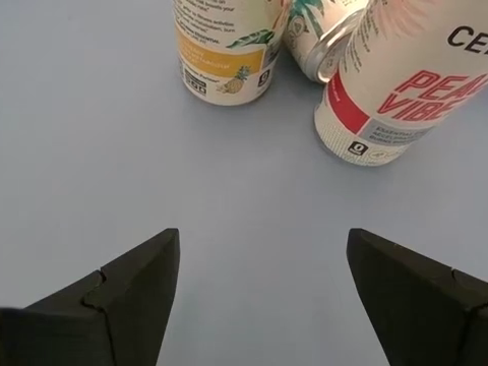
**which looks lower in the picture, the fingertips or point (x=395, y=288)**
Point (x=395, y=288).

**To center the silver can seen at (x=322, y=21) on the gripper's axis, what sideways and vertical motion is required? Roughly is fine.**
4 centimeters to the right, then 8 centimeters up.

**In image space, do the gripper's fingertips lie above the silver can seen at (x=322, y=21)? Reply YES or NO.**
NO.

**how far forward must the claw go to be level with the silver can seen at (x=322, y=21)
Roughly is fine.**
About 9 centimeters.

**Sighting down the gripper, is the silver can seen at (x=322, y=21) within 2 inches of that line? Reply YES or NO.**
NO.

